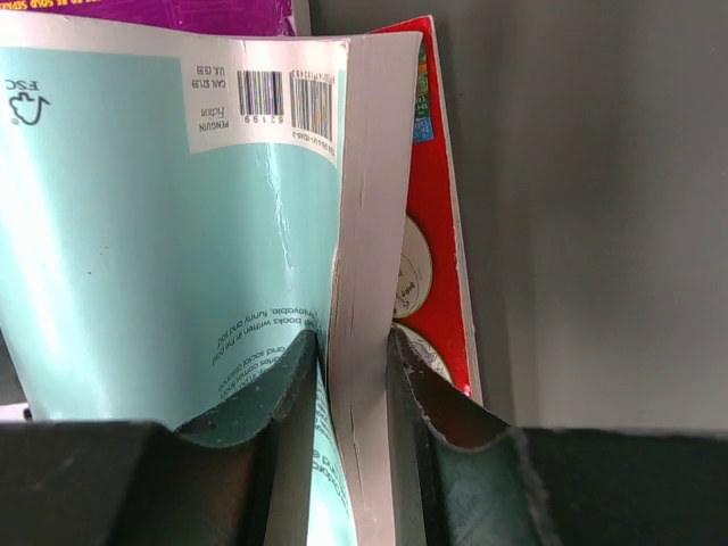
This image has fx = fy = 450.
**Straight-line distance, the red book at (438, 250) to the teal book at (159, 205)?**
0.10 m

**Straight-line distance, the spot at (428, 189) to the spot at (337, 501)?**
0.11 m

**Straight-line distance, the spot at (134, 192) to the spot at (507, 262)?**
0.13 m

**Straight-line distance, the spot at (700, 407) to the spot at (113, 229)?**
0.19 m

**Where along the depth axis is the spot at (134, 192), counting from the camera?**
0.14 m

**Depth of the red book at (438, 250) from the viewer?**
0.15 m

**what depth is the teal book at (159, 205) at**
0.15 m

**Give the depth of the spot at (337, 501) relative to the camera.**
0.15 m

